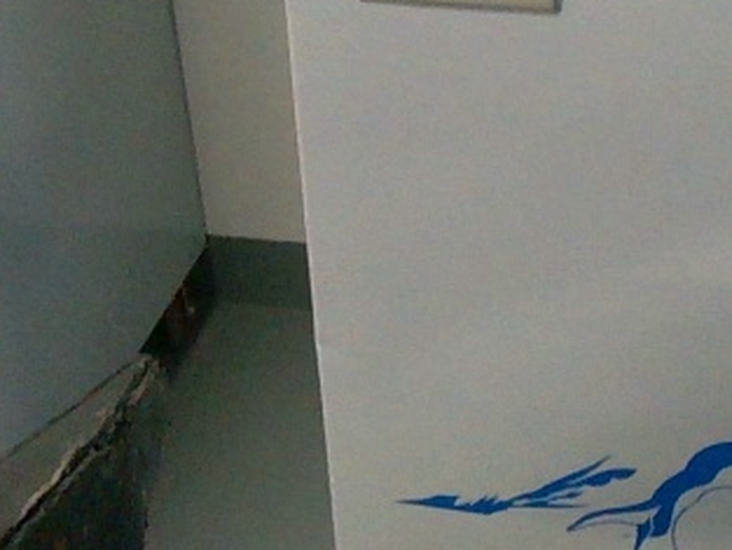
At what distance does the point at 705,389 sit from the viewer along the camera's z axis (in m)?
0.380

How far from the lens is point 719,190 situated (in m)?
0.326

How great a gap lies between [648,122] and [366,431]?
8.14 inches

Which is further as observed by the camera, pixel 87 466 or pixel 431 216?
pixel 431 216

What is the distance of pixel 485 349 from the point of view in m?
0.399

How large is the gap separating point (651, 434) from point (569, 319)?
6.9 centimetres

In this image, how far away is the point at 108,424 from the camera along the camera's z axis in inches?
3.50

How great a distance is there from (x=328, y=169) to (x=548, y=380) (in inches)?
5.13

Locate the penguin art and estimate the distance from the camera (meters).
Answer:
[700, 530], 0.426 meters

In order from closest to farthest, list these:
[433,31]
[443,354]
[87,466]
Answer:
[87,466]
[433,31]
[443,354]

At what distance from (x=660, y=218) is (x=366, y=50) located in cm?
12.5

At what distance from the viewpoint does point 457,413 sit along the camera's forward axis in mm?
424

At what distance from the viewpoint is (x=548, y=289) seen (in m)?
0.371

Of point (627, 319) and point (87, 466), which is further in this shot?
point (627, 319)

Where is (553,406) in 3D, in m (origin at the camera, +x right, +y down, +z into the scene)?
(0.082, 0.057, 0.406)

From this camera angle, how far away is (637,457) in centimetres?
41.1

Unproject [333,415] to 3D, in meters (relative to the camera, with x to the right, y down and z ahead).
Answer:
(-0.014, 0.065, 0.449)

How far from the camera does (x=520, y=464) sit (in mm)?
431
